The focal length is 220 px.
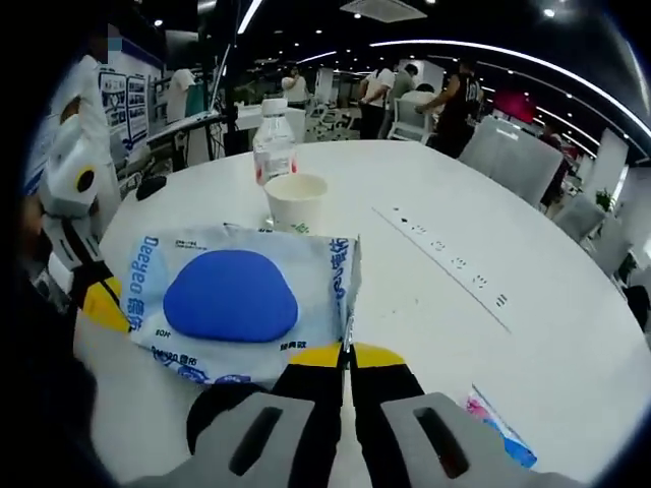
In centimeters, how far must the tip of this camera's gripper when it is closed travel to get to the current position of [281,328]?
5.5

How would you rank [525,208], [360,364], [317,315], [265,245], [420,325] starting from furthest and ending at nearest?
[525,208] → [420,325] → [265,245] → [317,315] → [360,364]

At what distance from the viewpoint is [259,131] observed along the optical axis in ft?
0.75

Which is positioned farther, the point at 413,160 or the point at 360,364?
the point at 413,160

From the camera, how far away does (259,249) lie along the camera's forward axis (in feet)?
0.58

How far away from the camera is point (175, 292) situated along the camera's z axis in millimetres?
136

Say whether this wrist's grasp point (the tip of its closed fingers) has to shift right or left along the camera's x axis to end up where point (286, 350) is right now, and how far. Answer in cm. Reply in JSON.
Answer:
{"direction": "left", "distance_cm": 5.0}

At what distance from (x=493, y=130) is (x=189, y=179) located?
1.21 m

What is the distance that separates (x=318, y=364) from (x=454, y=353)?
0.547 feet

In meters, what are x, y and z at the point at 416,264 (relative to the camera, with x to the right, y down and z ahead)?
(0.096, 0.020, 0.275)

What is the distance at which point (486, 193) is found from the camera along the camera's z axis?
529 millimetres

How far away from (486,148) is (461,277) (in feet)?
2.91

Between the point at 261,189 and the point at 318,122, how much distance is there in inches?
172.87

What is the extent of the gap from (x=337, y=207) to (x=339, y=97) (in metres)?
5.52

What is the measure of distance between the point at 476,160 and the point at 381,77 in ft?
7.08

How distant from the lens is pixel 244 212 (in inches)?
13.10

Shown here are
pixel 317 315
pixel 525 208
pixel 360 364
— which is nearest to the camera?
pixel 360 364

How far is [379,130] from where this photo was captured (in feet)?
8.22

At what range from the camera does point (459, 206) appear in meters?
0.42

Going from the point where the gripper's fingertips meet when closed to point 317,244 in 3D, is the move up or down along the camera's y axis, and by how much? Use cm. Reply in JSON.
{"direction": "up", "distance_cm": 6.0}

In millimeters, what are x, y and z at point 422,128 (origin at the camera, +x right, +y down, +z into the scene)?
(950, -1463, 2193)

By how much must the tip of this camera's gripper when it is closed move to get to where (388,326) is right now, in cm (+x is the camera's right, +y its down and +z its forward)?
(3.3, 2.2, 7.6)

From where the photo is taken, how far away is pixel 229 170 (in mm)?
479

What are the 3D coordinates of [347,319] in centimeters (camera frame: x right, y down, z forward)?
(0.2, 4.6, 13.7)

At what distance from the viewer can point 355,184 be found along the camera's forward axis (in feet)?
1.46

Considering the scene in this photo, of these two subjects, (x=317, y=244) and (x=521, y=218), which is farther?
(x=521, y=218)
